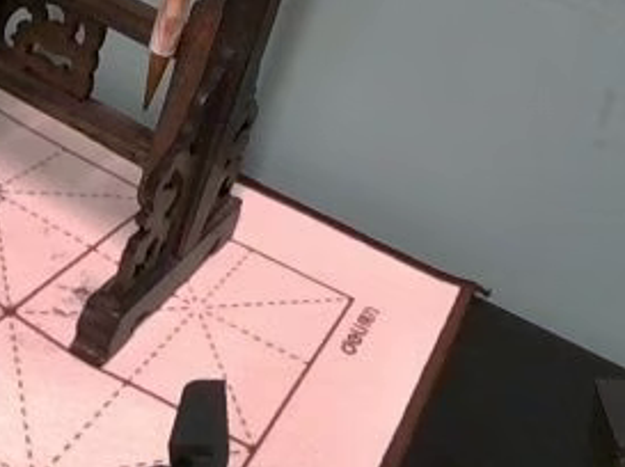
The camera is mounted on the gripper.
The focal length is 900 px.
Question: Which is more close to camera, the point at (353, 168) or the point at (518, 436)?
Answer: point at (518, 436)

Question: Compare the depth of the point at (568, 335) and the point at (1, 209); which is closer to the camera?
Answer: point at (1, 209)

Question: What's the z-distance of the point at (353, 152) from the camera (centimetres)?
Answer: 43.3

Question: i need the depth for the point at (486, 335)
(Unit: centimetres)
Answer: 39.8

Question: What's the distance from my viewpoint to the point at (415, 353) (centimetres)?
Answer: 37.6

